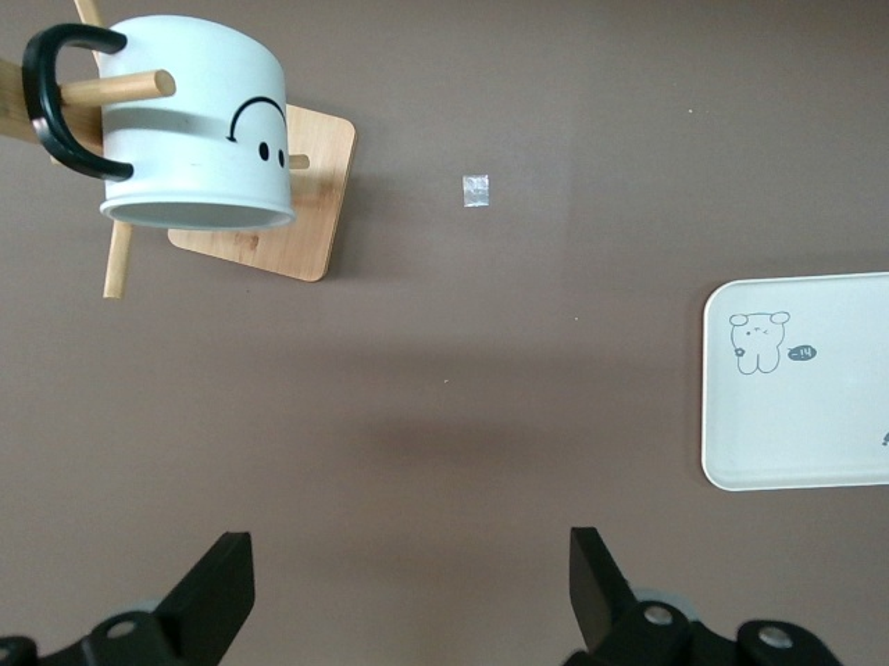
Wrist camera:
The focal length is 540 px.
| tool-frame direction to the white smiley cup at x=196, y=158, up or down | up |
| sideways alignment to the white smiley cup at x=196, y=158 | left 11 centimeters |
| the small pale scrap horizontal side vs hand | right |
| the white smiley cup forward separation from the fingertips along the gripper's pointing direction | 9 centimeters |
